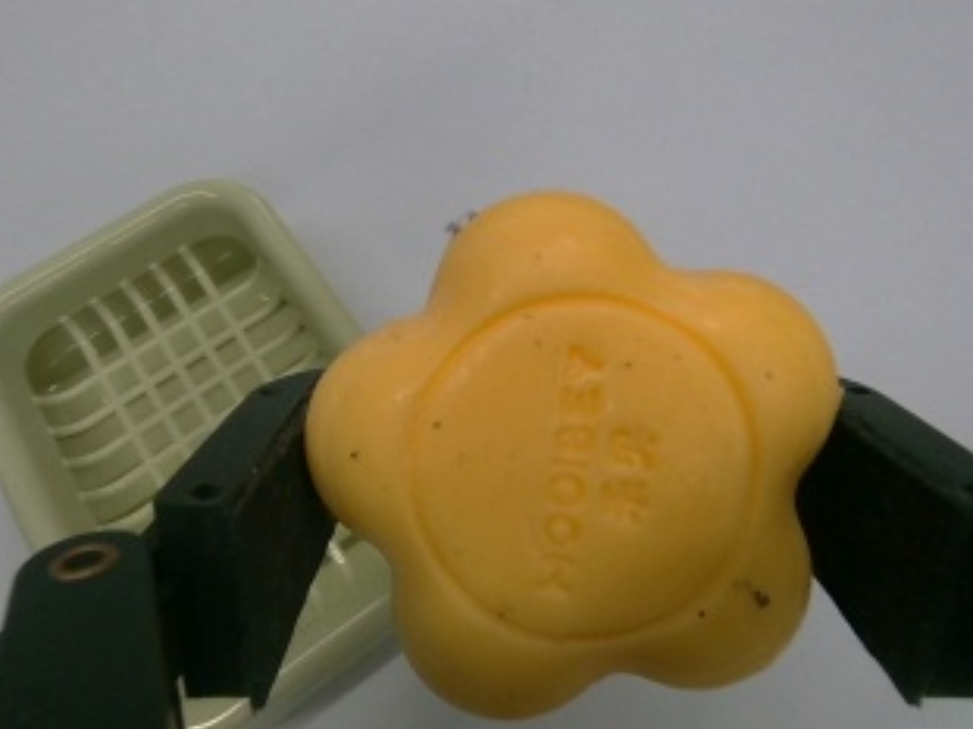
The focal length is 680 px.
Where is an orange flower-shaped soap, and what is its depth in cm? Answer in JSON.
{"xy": [567, 430], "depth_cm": 6.8}
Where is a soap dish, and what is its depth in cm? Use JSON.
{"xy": [120, 345], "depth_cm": 17.9}
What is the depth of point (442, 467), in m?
0.07
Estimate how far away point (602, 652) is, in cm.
7.1
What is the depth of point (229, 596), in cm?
6.7
